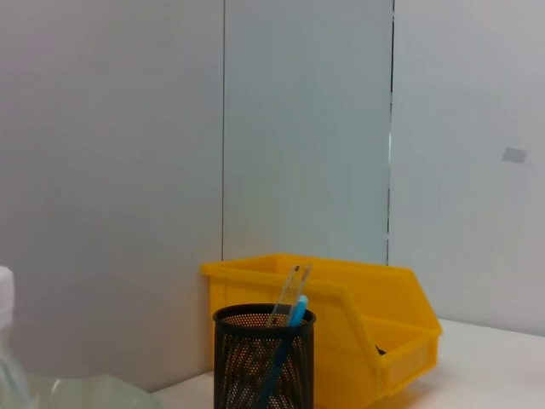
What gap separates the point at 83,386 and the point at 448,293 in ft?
2.074

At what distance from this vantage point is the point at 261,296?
0.521 meters

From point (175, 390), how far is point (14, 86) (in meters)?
0.324

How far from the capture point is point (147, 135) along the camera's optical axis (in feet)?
1.684

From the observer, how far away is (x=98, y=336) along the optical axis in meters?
0.478

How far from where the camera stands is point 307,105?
2.363 feet

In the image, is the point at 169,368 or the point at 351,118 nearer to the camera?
the point at 169,368

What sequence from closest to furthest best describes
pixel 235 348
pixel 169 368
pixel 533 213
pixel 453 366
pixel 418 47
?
pixel 235 348
pixel 169 368
pixel 453 366
pixel 533 213
pixel 418 47

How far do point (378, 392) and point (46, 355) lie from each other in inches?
11.13

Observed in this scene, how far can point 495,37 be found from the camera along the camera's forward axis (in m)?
0.803

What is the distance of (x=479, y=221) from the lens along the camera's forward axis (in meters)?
0.821

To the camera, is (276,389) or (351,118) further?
(351,118)

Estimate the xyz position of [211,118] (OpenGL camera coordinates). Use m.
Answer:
(-0.061, 0.098, -0.580)

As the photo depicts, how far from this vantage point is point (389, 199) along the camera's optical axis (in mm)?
910

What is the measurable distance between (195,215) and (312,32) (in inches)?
12.98

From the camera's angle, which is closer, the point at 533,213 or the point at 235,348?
the point at 235,348

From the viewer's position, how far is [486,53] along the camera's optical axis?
2.658ft

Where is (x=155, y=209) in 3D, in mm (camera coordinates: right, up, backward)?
(-112, -3, -523)

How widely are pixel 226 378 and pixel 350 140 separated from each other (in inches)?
19.90

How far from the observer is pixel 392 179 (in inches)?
35.65

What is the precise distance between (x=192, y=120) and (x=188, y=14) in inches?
4.36

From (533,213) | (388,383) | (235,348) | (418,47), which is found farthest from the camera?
(418,47)

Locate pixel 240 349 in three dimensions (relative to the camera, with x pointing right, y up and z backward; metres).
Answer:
(-0.019, -0.105, -0.381)
